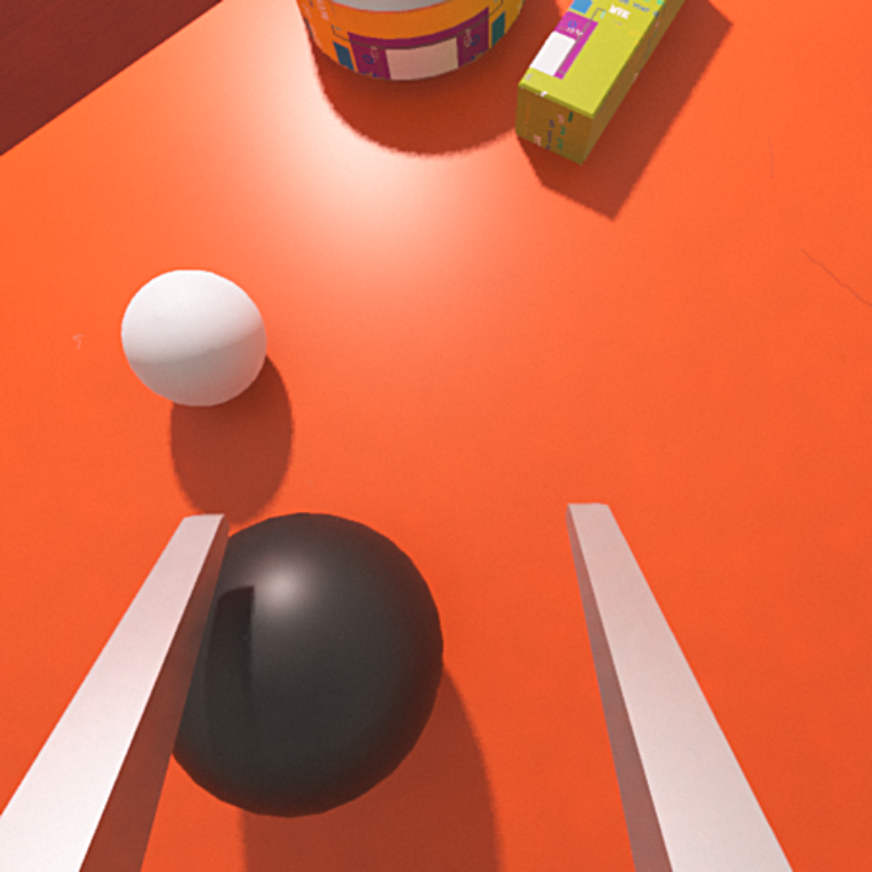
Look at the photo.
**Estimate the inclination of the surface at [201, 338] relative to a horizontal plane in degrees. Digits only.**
36

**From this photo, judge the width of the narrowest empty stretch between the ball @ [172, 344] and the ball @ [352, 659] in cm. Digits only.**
4.3

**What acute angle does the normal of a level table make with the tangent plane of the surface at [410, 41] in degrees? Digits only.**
0

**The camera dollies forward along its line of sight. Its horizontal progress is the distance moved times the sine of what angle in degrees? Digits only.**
12

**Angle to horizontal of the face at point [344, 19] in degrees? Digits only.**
90

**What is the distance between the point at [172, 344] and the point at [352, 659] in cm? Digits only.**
9.6

